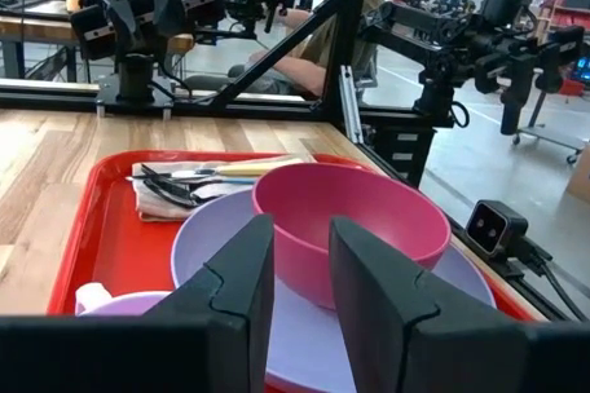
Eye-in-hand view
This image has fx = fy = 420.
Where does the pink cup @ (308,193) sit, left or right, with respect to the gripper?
Right.
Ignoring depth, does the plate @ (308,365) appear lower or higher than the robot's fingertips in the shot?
Lower.
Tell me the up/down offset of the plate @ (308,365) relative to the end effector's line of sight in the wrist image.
16.4 cm down.
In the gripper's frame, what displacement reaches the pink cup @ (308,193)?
2.5 cm right, 10.0 cm down and 25.4 cm forward.
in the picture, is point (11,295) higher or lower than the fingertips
Lower.
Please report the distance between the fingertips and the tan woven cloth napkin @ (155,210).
33.9 cm.
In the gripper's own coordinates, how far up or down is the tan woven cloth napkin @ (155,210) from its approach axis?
13.3 cm down.
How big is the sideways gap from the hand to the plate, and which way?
1.5 cm right.
